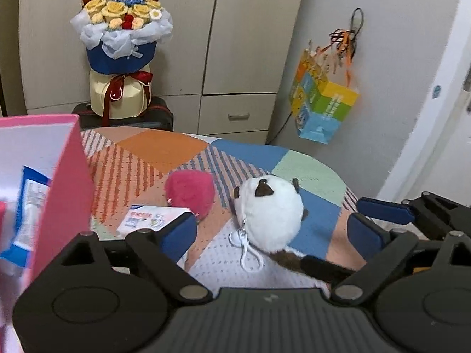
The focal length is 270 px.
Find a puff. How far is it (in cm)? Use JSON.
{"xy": [190, 191], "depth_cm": 28.0}
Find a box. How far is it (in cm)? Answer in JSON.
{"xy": [68, 191], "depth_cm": 18.9}
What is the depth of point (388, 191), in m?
0.718
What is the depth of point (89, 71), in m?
0.718
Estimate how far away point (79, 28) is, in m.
0.450
